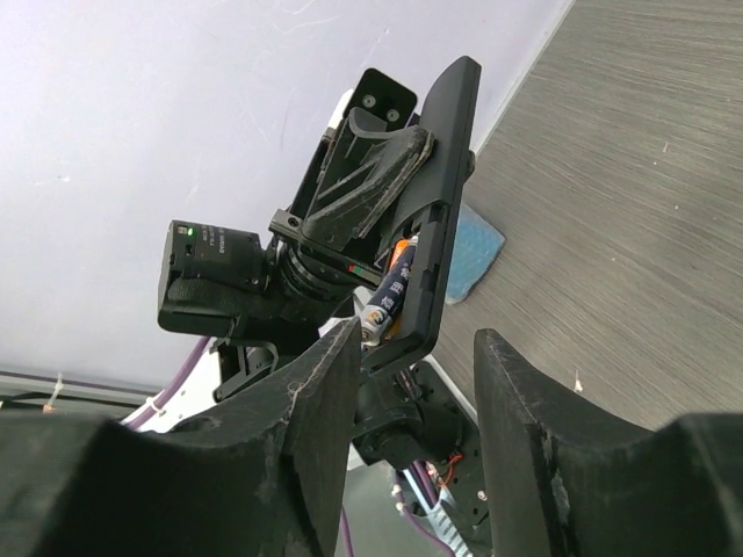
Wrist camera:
(1) Where does the remote control @ (447, 174) sit laterally compared with the fingertips in inches?
Solution: right by 0.4
(2) So how far away from us is the remote control @ (447, 174) in this picture in inches? Number only.
Solution: 7.3
